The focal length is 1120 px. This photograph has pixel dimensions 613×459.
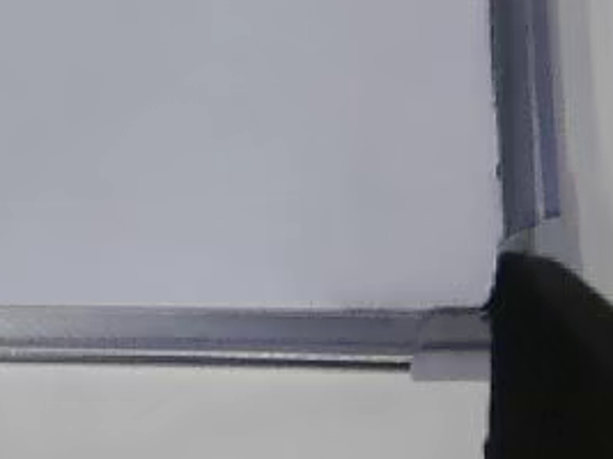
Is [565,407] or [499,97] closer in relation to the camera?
[565,407]

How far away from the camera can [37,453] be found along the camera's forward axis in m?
0.38

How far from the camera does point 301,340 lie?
1.186 feet

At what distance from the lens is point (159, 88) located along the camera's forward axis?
0.37 meters

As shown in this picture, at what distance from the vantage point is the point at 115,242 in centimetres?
37.3

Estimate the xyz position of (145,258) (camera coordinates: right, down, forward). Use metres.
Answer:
(-0.053, 0.010, 0.372)

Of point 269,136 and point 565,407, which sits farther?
point 269,136

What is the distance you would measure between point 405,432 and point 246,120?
0.360ft

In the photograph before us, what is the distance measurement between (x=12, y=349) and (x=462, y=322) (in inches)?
5.74

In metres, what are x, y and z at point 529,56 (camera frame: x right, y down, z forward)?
(0.070, -0.054, 0.356)

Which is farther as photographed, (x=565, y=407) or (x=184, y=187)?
(x=184, y=187)

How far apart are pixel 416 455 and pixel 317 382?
0.121 ft

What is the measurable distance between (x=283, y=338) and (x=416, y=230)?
0.177ft

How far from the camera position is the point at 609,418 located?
9.6cm

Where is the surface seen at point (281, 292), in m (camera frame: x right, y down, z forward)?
(-0.008, 0.020, 0.367)

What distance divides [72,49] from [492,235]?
0.15m

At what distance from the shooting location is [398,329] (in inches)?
13.99

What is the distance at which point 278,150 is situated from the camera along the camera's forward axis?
366 millimetres

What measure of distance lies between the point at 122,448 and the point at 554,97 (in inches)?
7.01

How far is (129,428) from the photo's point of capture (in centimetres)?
37.5

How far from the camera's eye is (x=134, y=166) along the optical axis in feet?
1.22
